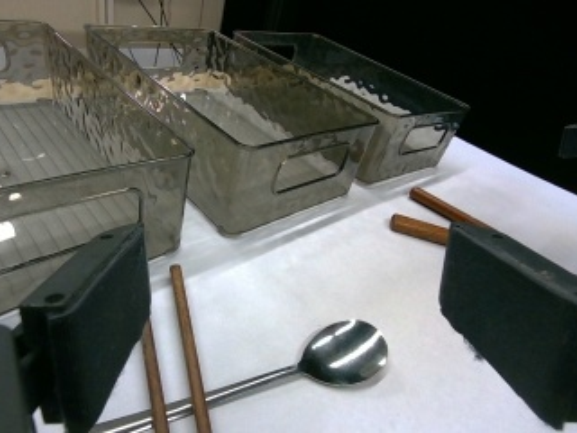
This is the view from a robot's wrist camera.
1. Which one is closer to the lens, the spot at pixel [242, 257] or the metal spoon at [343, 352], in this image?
metal spoon at [343, 352]
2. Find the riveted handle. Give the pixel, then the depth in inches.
riveted handle not visible
